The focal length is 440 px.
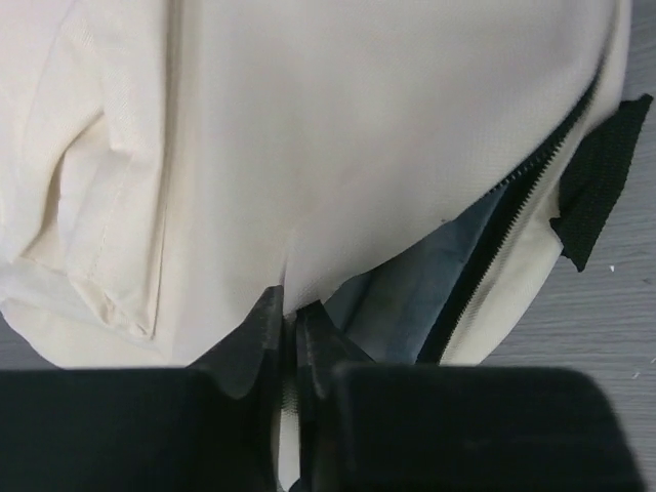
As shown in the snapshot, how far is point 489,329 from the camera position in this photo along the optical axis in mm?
207

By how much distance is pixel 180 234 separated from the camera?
0.262 m

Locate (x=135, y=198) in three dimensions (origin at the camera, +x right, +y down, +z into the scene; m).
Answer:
(-0.114, -0.028, 0.254)

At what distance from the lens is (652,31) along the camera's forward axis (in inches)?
7.48

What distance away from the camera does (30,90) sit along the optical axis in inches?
9.92

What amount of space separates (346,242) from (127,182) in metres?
0.178

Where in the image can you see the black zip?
[517,176]

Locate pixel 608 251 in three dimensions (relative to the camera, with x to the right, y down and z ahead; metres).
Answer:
(0.131, 0.003, 0.217)

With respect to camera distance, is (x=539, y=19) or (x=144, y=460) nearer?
(x=144, y=460)

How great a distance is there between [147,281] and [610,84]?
0.260 meters

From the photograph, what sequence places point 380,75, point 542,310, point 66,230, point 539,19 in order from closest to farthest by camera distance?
point 539,19 < point 380,75 < point 542,310 < point 66,230

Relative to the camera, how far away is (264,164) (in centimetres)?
22.6

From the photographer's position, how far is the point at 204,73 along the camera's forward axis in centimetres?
22.4

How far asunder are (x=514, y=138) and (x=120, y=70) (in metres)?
0.200

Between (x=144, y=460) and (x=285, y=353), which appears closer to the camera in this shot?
(x=144, y=460)

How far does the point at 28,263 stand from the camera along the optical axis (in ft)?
1.034

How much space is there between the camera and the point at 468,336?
0.207 metres

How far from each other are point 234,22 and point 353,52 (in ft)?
0.201
